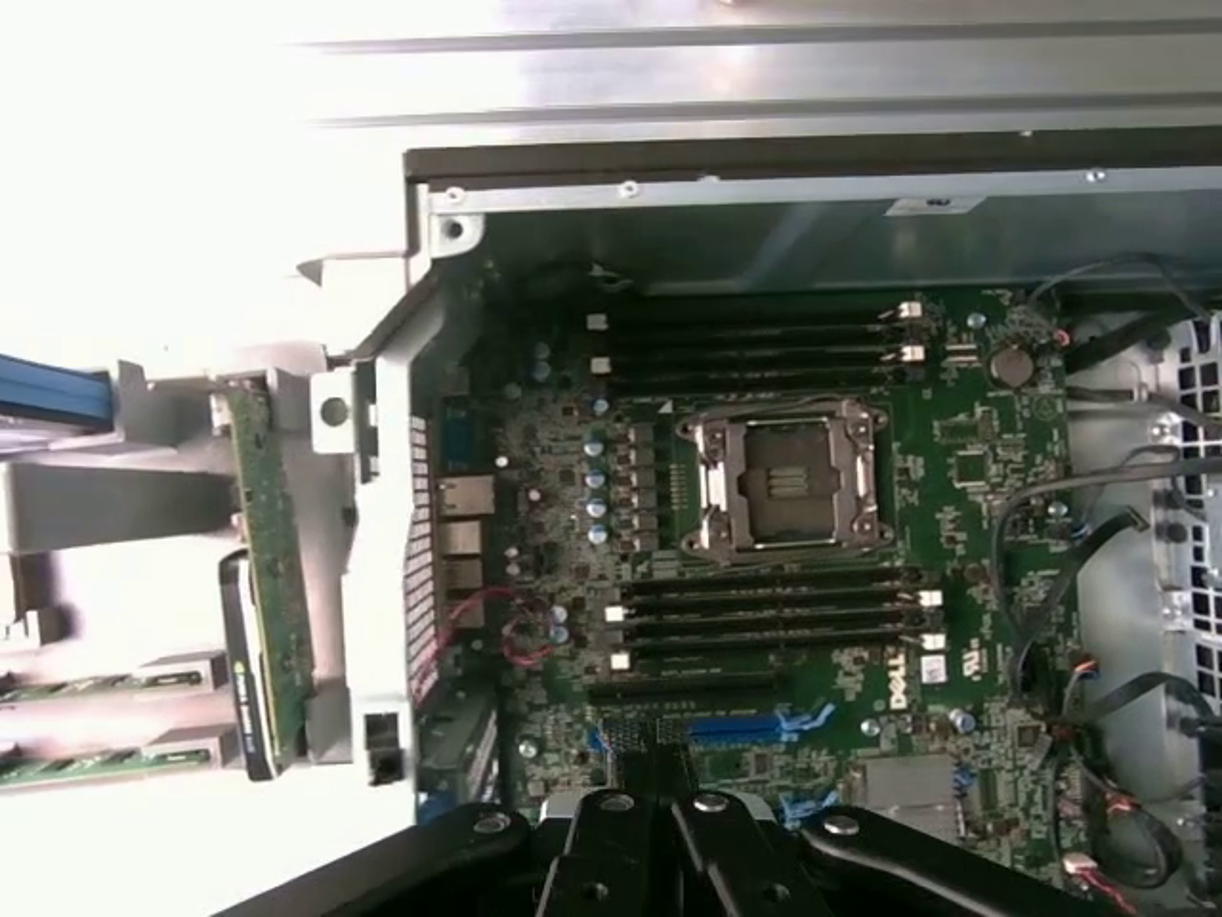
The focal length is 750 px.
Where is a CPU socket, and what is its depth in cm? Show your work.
Location: (787, 469)
Opposite edges: (702, 485), (874, 476)
Span in the image = sqrt((874 - 702)^2 + (485 - 476)^2) = 172 px
Physical span: about 8.4 cm
Distance from the camera = focal length * physical span / span in the image = 750 * 8.4 / 172 = 36.6 cm
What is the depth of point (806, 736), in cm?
36.4
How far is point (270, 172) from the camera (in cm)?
38.1
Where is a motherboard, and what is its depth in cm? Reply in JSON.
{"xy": [718, 505], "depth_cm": 36.0}
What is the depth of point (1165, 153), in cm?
22.2
